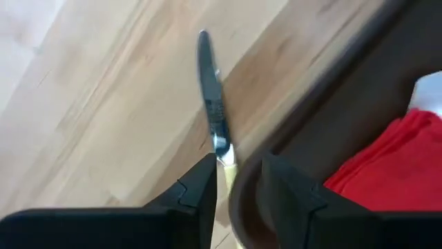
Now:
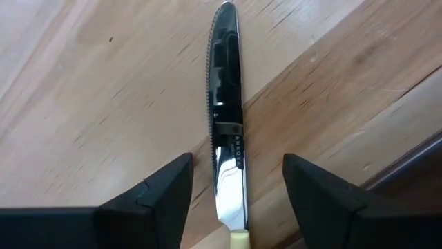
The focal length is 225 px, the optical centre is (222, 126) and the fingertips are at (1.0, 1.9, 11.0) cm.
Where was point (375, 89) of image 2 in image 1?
[293, 64]
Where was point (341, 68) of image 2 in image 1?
[271, 57]
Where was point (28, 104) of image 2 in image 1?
[105, 97]
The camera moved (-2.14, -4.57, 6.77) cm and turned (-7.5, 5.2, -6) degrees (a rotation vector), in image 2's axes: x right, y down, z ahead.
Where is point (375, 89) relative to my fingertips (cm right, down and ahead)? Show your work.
Match in image 1: (293, 64)
Lens distortion: small
Corrected for the turn = (293, 64) rotated by (7.5, -5.2, 6) degrees = (281, 40)
Disparity in x = 281 - 375 = -94 px
Pixels from centre = 281 - 222 = 59 px
Depth = (focal length * move right - pixels from centre * move ahead) / disparity = (225 * (-2.14) - 59 * 6.77) / (-94) = (-481.5 - 399.43) / (-94) = -880.93 / (-94) = 9.4 cm
Right of the camera = (x - centre x) * depth / focal length = (375 - 222) * 9.4 / 225 = 6.4 cm
Down from the camera = (y - centre y) * depth / focal length = (89 - 126) * 9.4 / 225 = -1.5 cm
From the fingertips = (right, down, depth) - fingertips = (6.4, -1.5, 9.4) - (1.0, 1.9, 11.0) = (5.4, -3.4, -1.6) cm
Between the fingers? no
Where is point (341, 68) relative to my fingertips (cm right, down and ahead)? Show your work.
Match in image 1: (271, 57)
Lens distortion: small
Corrected for the turn = (271, 57) rotated by (7.5, -5.2, 6) degrees = (261, 30)
Disparity in x = 261 - 341 = -80 px
Pixels from centre = 261 - 222 = 39 px
Depth = (focal length * move right - pixels from centre * move ahead) / disparity = (225 * (-2.14) - 39 * 6.77) / (-80) = (-481.5 - 264.03) / (-80) = -745.53 / (-80) = 9.3 cm
Right of the camera = (x - centre x) * depth / focal length = (341 - 222) * 9.3 / 225 = 4.9 cm
Down from the camera = (y - centre y) * depth / focal length = (68 - 126) * 9.3 / 225 = -2.4 cm
From the fingertips = (right, down, depth) - fingertips = (4.9, -2.4, 9.3) - (1.0, 1.9, 11.0) = (3.9, -4.3, -1.7) cm
Between the fingers? no
